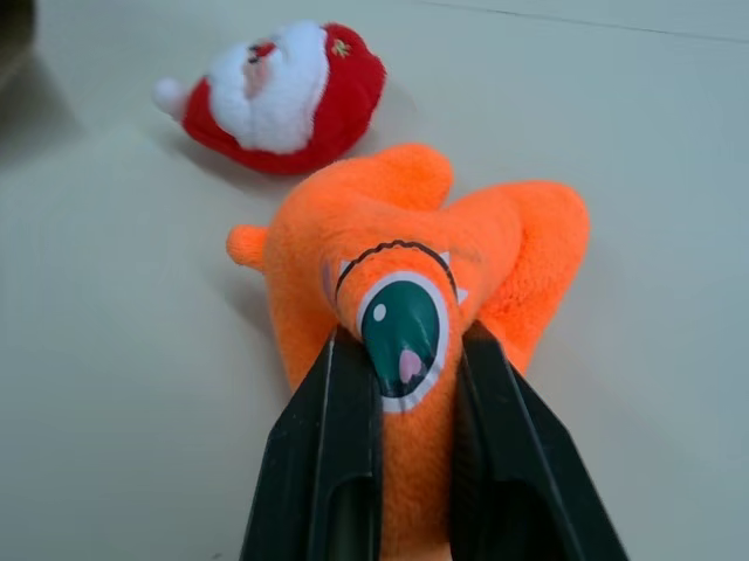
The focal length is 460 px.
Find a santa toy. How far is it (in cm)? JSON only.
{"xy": [284, 102], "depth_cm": 17.7}
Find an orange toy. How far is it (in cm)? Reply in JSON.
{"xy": [363, 251], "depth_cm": 7.9}
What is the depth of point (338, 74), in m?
0.181
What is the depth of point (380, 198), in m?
0.127
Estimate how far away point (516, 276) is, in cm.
12.1
